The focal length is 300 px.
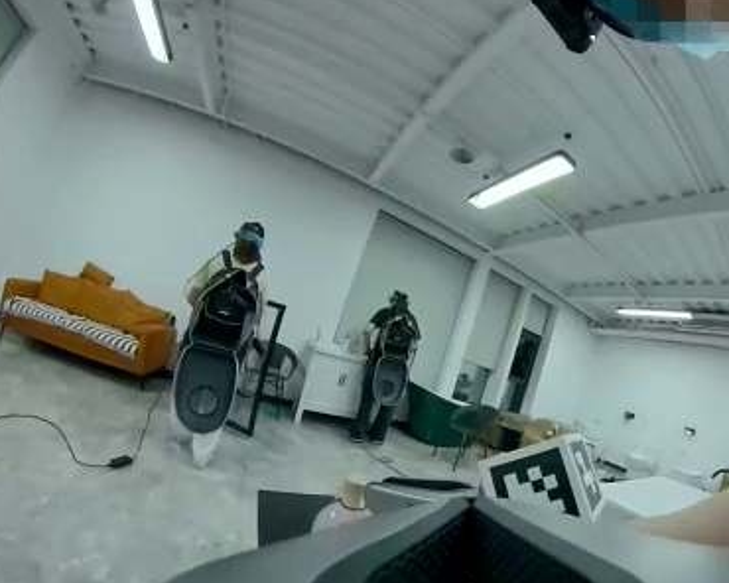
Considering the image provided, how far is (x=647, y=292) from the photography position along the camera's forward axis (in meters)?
2.805

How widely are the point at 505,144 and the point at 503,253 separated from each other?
177.2cm

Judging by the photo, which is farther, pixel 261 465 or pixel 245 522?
pixel 261 465

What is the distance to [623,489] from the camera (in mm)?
982

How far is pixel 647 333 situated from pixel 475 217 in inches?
126.43

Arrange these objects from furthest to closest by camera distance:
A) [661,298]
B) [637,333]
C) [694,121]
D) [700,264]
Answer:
[637,333], [661,298], [700,264], [694,121]

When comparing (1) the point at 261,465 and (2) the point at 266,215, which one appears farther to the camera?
(2) the point at 266,215

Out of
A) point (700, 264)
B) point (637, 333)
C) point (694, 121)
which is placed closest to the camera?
point (694, 121)

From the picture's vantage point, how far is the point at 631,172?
1711mm

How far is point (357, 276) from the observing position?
3.598m

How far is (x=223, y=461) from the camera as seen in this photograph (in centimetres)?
169.8

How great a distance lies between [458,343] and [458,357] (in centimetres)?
19.1

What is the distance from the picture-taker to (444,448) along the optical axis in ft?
9.543

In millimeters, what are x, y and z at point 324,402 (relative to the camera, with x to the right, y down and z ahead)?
(-435, 1068, 2869)

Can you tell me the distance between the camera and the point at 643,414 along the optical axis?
290.6cm

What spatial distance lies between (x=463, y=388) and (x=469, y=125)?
324.1 centimetres

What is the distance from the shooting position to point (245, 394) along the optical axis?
89.82 inches

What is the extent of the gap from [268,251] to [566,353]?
4.258 metres

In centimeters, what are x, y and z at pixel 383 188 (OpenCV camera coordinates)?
(17.7, -118.1, 346.9)

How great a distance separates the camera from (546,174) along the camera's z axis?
6.224 ft

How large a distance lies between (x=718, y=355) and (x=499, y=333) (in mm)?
3398

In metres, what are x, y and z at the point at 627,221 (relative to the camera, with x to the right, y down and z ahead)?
(2.248, -0.774, 2.007)

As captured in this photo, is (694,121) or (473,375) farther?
(473,375)
